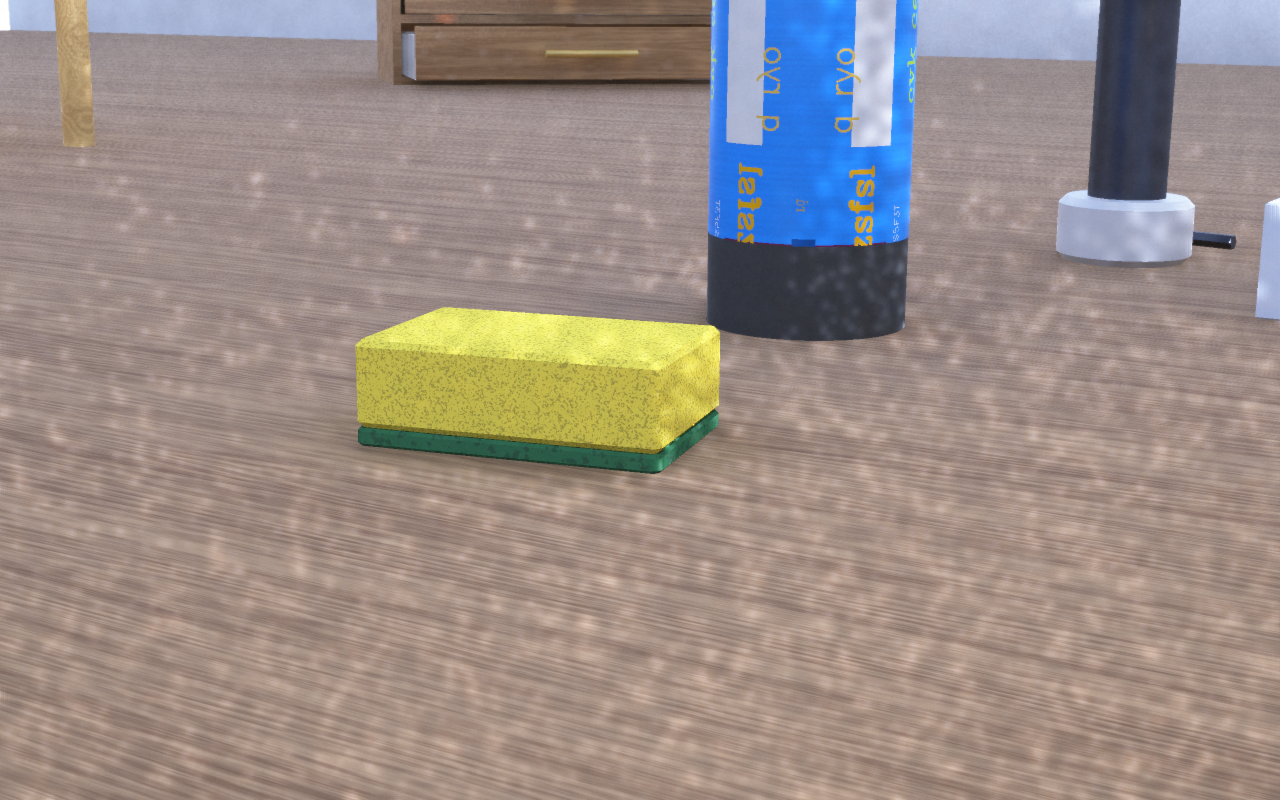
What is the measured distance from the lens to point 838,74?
727 millimetres

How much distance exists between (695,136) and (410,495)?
1.31 m

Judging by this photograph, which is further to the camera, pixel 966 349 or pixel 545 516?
pixel 966 349

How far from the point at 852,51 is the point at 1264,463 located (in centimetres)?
25.6

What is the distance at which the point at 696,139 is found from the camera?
175.0 centimetres

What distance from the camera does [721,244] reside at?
0.77 m

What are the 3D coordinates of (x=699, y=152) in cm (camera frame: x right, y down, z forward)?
(5.4, -22.4, 161.1)

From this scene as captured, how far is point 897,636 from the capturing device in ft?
1.34

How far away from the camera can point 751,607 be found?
42.7 cm

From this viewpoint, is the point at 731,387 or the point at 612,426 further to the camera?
the point at 731,387

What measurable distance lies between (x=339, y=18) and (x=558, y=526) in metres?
4.61

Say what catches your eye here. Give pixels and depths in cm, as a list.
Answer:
- sponge (540, 388): 54.8 cm

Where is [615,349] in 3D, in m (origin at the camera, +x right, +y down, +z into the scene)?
(-0.008, -0.016, 0.555)

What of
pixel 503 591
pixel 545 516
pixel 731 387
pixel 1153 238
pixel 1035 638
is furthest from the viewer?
pixel 1153 238

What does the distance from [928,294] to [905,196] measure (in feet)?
0.38

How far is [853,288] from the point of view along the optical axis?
74.9 centimetres

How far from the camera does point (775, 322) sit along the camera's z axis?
29.64 inches

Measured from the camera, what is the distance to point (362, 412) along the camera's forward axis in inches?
22.45
